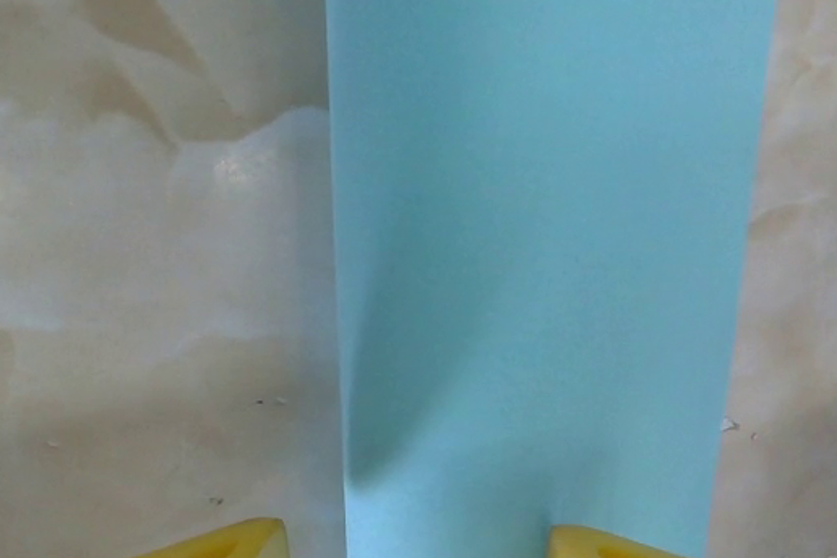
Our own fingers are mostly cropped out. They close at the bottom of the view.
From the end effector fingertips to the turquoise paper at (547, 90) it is 7.2 centimeters.
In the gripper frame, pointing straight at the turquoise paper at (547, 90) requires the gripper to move up.
